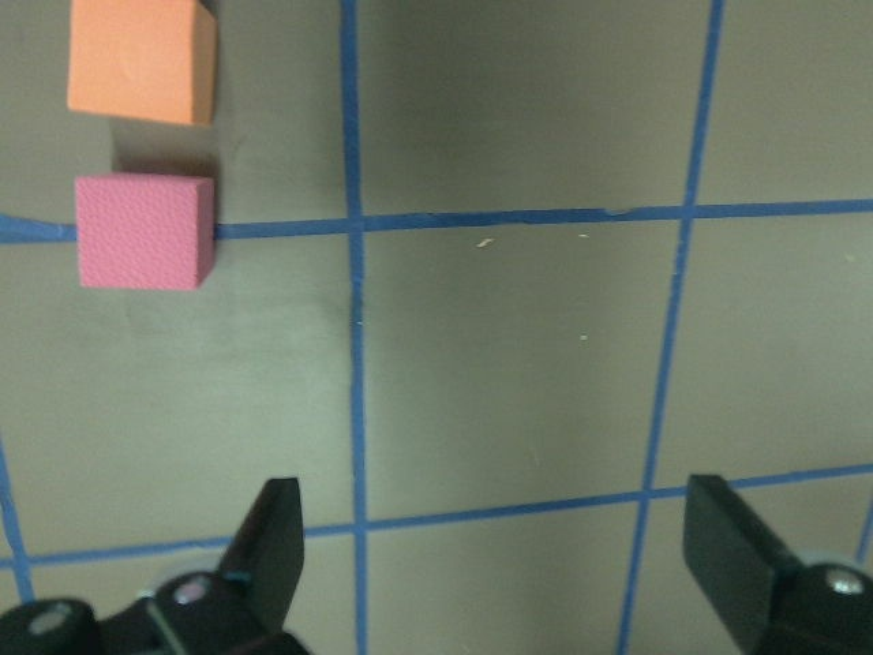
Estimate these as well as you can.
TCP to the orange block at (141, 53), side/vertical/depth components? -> left: 0.154 m / up: 0.132 m / forward: 0.157 m
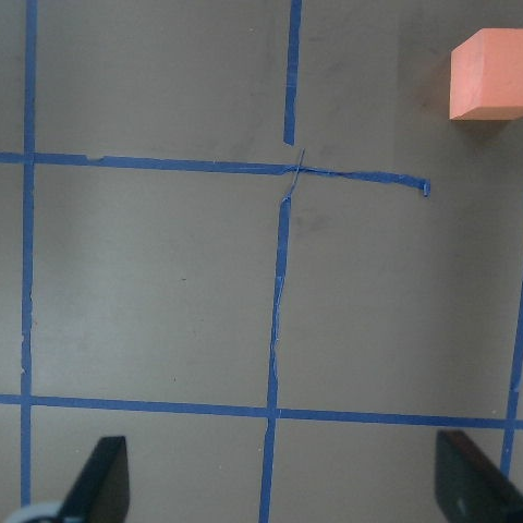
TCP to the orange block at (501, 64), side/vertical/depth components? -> right: 0.197 m / up: 0.192 m / forward: 0.271 m
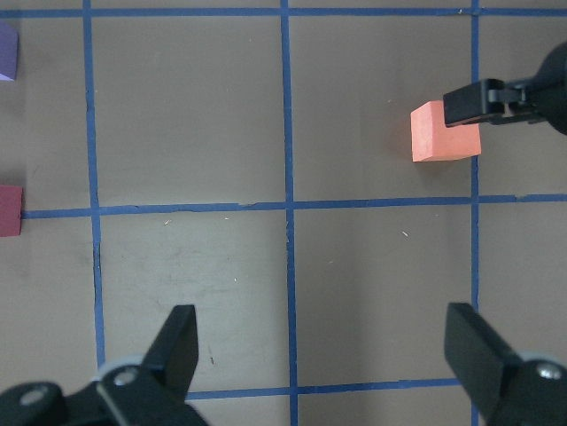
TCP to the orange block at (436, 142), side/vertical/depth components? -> right: 0.145 m / up: 0.051 m / forward: 0.328 m
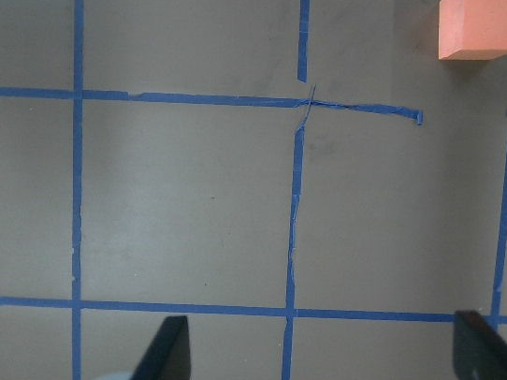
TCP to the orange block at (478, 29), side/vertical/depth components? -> right: 0.169 m / up: 0.162 m / forward: 0.274 m
